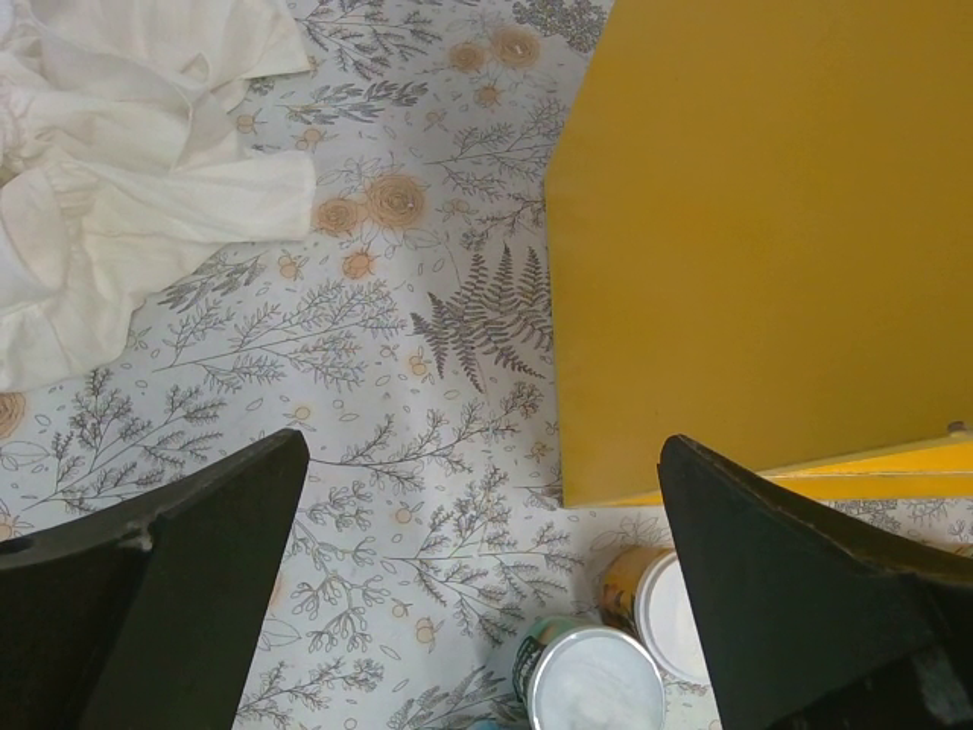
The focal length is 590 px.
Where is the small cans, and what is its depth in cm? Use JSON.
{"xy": [593, 682], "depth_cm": 28.6}
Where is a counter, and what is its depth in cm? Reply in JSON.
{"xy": [411, 525], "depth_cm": 35.9}
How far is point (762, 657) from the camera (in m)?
0.094
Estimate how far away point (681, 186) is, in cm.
21.8
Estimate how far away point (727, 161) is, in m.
0.188
